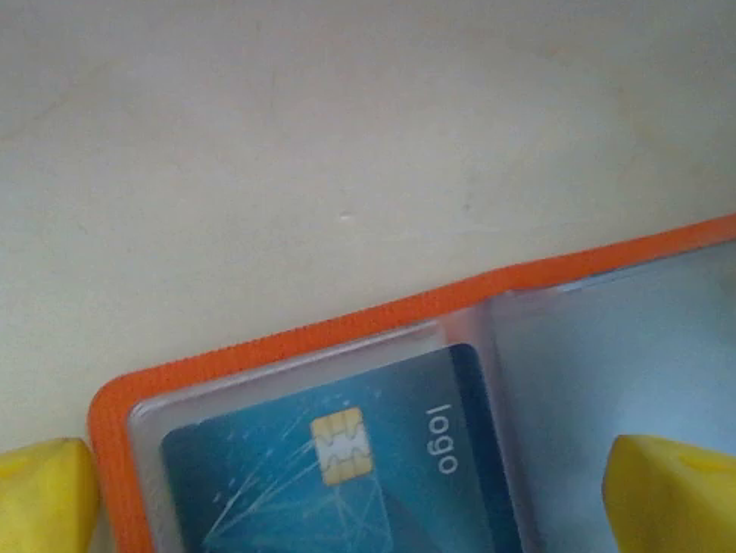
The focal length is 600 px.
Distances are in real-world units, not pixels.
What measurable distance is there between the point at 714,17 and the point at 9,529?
0.156m

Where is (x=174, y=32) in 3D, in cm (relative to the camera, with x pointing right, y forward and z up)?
(-3.5, 10.3, 4.4)

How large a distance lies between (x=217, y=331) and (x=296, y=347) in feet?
0.049

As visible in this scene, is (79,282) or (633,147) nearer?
(79,282)

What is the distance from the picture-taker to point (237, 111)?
10.6 centimetres

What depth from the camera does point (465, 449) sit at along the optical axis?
4.11 inches

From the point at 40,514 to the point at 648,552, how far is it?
0.273 feet

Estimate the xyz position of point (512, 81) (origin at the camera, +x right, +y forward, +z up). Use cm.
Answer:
(2.9, 11.7, 3.9)

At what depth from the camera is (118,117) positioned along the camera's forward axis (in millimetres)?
101

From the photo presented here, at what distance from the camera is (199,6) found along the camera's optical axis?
0.340 feet

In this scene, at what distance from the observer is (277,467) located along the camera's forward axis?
9.8 centimetres

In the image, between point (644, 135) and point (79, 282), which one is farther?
point (644, 135)

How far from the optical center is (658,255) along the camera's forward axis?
0.121 meters

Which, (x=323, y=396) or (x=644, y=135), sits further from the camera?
(x=644, y=135)

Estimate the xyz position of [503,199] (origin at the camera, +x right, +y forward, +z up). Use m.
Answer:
(0.026, 0.117, 0.015)

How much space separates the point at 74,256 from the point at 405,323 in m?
0.059

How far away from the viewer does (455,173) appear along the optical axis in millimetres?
115

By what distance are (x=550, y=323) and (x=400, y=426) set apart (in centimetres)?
3.4

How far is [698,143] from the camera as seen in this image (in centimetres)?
12.6

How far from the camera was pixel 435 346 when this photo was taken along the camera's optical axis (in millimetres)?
105

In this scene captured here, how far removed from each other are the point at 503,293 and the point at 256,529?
59 mm
